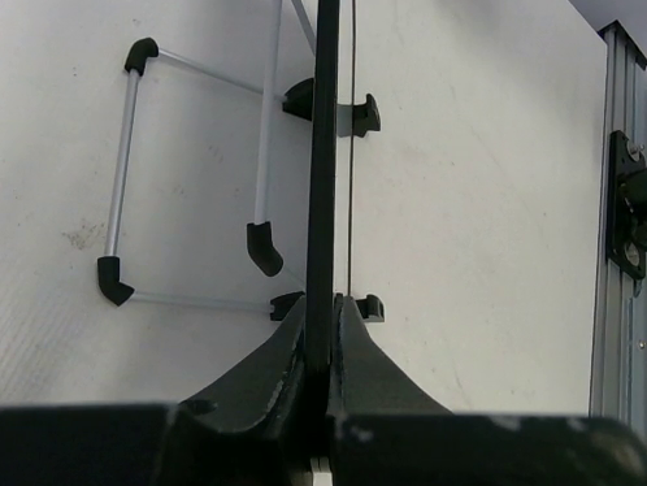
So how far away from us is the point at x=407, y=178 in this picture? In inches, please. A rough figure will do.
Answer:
16 inches
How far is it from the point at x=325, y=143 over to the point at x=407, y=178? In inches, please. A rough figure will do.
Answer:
12 inches
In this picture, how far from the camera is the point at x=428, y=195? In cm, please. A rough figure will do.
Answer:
42 centimeters
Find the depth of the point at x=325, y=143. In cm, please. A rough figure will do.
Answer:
11 centimeters
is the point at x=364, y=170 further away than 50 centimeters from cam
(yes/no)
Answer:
no
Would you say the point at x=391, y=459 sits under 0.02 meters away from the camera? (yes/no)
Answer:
no
